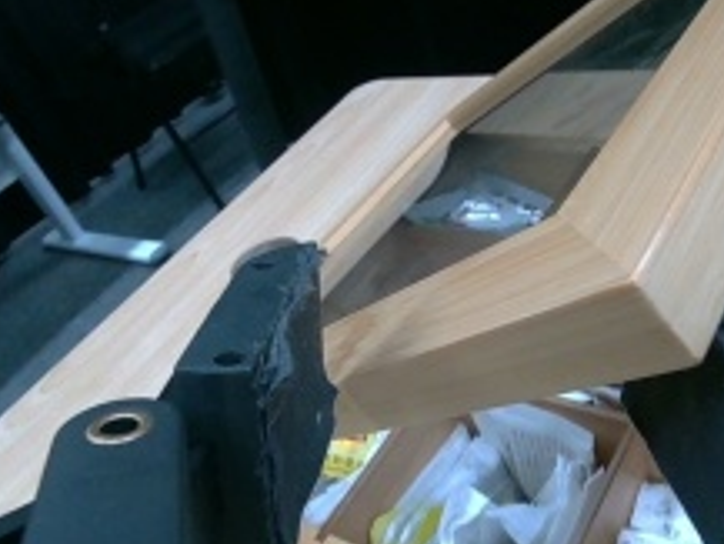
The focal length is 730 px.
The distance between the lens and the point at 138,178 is 2.329m.
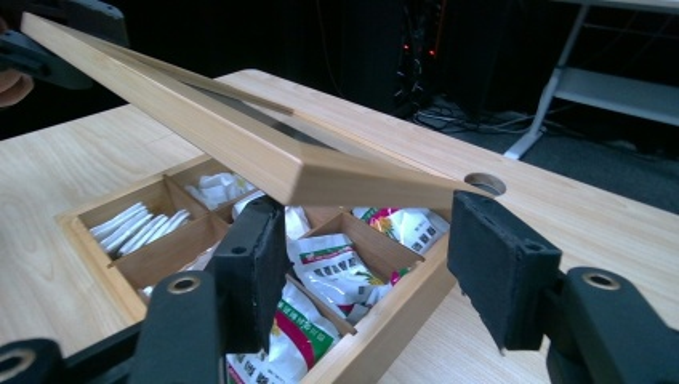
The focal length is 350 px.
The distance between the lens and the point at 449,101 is 2.139m.
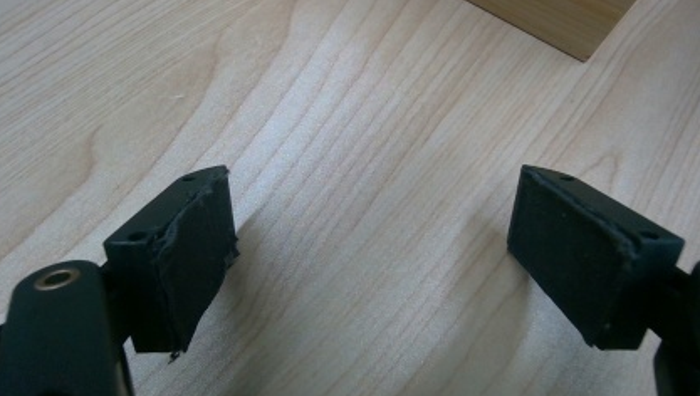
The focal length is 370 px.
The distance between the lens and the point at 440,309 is 0.094m.
